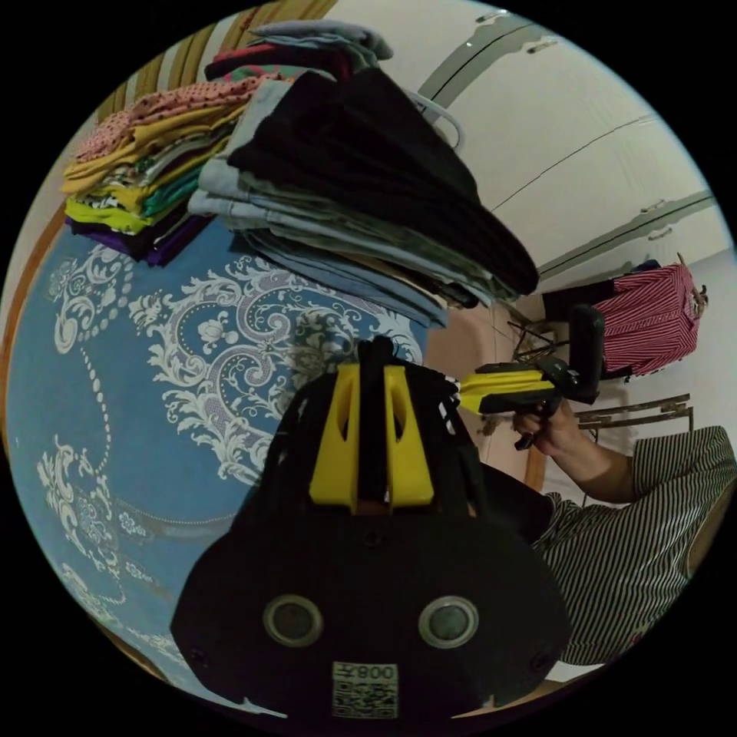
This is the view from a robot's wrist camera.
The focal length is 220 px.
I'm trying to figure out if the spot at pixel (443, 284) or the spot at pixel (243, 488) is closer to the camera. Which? the spot at pixel (243, 488)
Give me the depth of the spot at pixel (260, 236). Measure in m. 0.273 m
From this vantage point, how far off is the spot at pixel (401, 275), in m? 0.338 m
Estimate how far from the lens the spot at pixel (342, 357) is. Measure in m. 0.376 m
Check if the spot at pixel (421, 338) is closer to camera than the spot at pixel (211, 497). no
